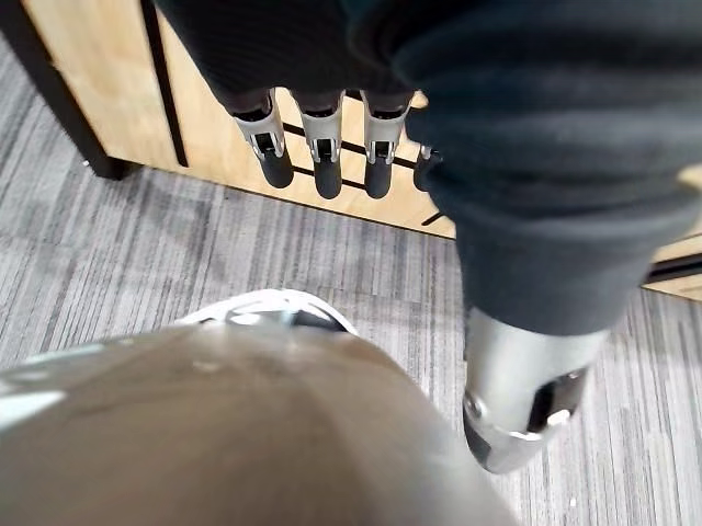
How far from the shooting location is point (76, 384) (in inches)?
5.27

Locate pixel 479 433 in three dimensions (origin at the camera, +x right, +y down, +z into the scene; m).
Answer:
(0.035, 0.047, 0.097)

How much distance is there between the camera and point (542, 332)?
0.237ft

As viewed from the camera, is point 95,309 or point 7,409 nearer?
point 7,409

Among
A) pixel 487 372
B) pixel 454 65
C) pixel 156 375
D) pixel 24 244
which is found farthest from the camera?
pixel 24 244

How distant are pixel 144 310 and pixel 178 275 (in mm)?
86

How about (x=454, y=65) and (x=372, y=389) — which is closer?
(x=454, y=65)

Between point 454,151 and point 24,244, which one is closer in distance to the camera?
point 454,151

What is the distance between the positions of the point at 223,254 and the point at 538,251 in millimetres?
701

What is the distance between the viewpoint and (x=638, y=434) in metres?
0.889

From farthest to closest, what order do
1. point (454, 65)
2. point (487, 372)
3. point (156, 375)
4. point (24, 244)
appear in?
point (24, 244) > point (156, 375) > point (487, 372) > point (454, 65)

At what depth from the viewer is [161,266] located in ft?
2.138

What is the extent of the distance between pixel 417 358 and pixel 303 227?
390 millimetres

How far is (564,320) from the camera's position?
0.228 feet

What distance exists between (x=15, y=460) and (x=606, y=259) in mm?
159

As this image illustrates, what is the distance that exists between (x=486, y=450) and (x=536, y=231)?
71 mm

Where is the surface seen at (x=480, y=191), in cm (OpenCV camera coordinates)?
(2.3, -1.6, 6.4)

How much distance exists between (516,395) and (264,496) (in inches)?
2.83

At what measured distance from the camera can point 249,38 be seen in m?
0.073

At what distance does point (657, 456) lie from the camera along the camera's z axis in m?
0.891

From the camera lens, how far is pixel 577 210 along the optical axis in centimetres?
5.7

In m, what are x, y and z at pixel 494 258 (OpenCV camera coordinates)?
(0.028, -0.003, 0.069)

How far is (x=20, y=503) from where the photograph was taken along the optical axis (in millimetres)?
83
